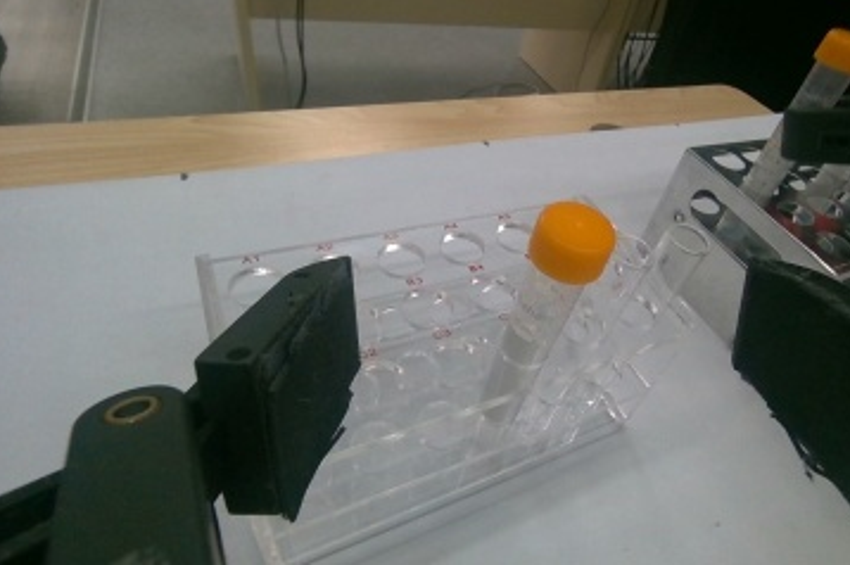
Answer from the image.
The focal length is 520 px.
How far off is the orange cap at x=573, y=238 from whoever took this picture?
12.7cm
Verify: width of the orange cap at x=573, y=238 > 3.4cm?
No
